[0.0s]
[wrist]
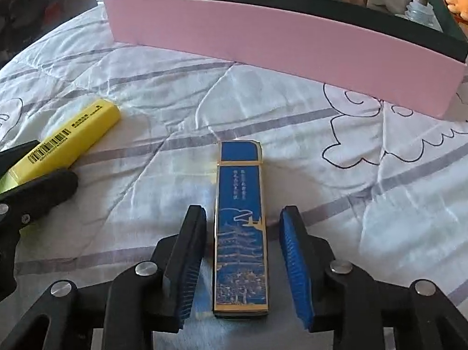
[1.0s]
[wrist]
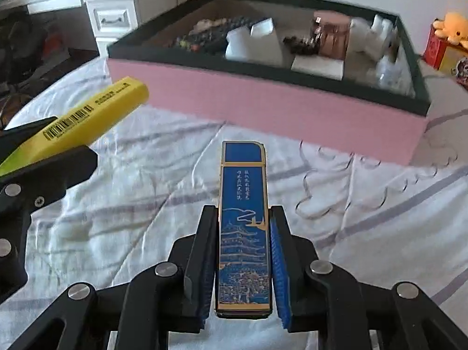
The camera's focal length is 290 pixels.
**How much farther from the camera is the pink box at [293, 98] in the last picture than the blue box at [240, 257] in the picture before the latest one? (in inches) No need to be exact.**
4 in

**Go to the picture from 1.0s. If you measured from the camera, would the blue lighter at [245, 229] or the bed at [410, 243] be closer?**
The blue lighter

